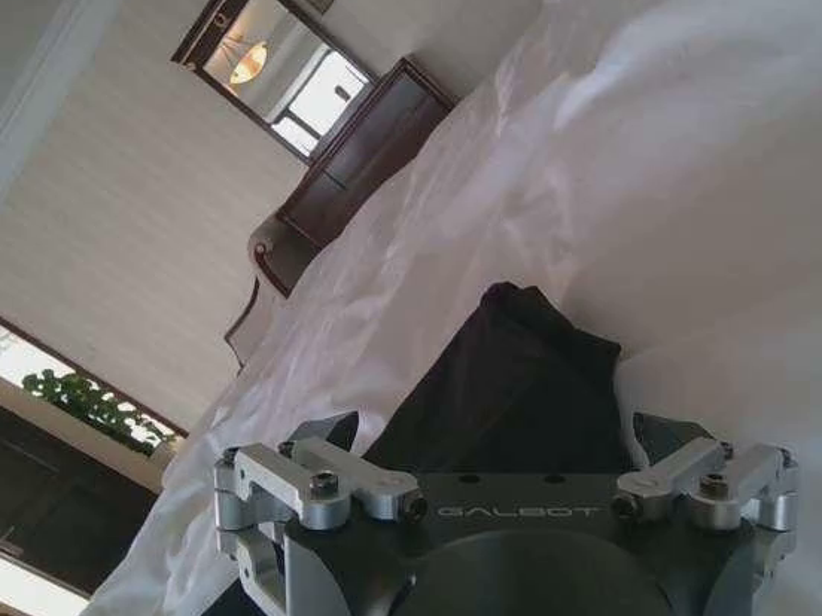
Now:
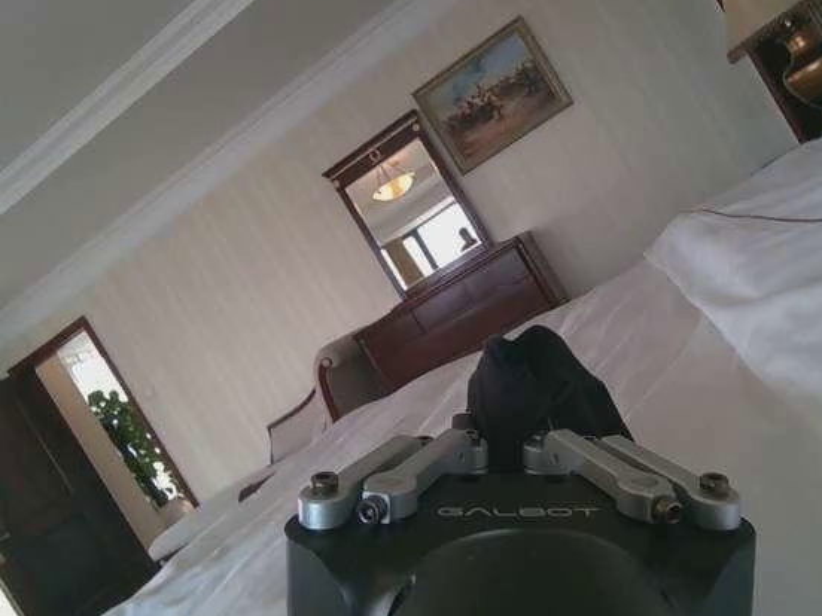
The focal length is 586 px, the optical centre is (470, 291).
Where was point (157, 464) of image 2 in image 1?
[127, 420]
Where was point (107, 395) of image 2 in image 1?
[42, 375]
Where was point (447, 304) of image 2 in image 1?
[356, 152]
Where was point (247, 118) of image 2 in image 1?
[55, 20]
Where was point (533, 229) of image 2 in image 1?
[415, 52]
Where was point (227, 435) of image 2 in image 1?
[188, 362]
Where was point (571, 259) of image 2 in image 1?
[460, 70]
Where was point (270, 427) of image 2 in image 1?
[227, 337]
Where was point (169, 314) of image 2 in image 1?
[71, 268]
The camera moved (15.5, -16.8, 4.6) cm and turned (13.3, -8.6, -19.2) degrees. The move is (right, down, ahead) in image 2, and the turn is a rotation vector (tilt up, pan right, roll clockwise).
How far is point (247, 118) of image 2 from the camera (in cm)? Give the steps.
Same point in image 1: (55, 20)
Lens distortion: small
Without the rotation = (55, 20) rotated by (-13.3, 8.6, 19.2) degrees = (274, 97)
Disparity in x = 274 - 247 = 27 px
Pixels from centre = 274 - 470 = -196 px
Depth = (focal length * move right - pixels from centre * move ahead) / disparity = (586 * 15.5 - (-196) * 4.6) / 27 = (9083 - (-901.6)) / 27 = 9984.6 / 27 = 369.8 cm
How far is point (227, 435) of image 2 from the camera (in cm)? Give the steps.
Same point in image 1: (188, 362)
Lens distortion: small
Without the rotation = (188, 362) rotated by (-13.3, 8.6, 19.2) degrees = (251, 413)
Disparity in x = 251 - 227 = 24 px
Pixels from centre = 251 - 470 = -219 px
Depth = (focal length * move right - pixels from centre * move ahead) / disparity = (586 * 15.5 - (-219) * 4.6) / 24 = (9083 - (-1007.4)) / 24 = 10090.4 / 24 = 420.4 cm
